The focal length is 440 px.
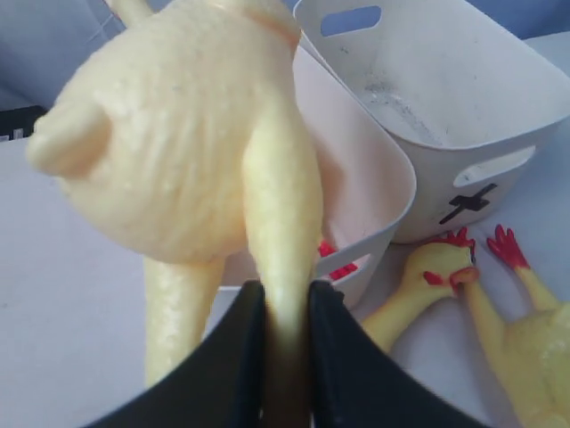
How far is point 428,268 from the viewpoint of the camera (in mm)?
375

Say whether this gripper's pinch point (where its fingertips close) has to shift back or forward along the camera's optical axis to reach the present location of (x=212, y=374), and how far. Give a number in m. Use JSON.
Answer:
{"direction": "back", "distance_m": 0.046}

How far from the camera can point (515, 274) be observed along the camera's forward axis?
1.348ft

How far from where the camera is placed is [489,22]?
42.6cm

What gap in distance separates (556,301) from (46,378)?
417 mm

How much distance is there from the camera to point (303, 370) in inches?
3.91

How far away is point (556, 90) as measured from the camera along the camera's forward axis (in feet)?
1.218

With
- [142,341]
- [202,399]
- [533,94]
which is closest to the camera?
[202,399]

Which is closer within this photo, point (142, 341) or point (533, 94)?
point (142, 341)

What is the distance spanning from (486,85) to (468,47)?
0.147 ft

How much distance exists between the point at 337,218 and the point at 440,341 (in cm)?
13.1

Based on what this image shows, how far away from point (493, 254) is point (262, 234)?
15.02 inches

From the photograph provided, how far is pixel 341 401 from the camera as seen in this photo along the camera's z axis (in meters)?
0.066

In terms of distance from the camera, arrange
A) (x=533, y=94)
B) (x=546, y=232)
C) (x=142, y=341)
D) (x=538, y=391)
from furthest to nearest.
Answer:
(x=546, y=232) → (x=533, y=94) → (x=142, y=341) → (x=538, y=391)

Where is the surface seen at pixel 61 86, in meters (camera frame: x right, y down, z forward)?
(-0.334, -0.160, 0.665)

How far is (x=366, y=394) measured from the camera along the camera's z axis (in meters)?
0.068

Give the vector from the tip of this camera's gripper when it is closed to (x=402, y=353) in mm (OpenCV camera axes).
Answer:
(94, 98, 240)

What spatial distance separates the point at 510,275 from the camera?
0.410 m

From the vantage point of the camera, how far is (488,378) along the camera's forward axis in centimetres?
34.9

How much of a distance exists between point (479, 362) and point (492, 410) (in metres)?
0.036

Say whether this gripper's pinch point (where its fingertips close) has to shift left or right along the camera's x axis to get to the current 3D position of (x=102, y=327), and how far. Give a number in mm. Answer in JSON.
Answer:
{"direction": "left", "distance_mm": 152}

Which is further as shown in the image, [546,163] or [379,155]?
[546,163]

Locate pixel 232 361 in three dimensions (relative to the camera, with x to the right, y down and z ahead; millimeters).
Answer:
(-9, 29, 77)

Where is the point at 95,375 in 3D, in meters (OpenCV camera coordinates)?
(-0.145, 0.140, 0.342)

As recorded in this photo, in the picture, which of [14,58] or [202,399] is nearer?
[202,399]

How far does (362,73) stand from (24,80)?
494 mm

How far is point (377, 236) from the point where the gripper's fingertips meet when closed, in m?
0.173
